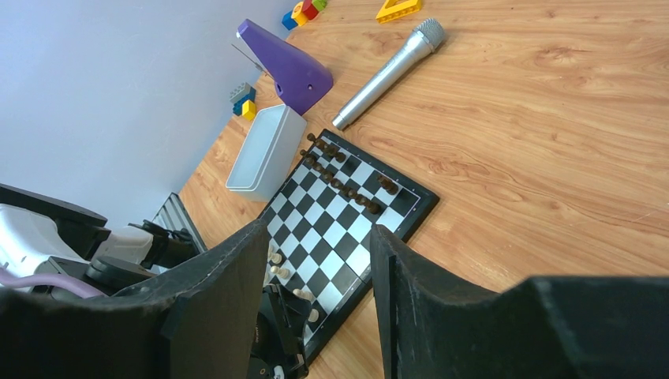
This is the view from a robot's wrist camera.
Straight-line range from the fingertips to the chessboard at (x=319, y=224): 37 cm.
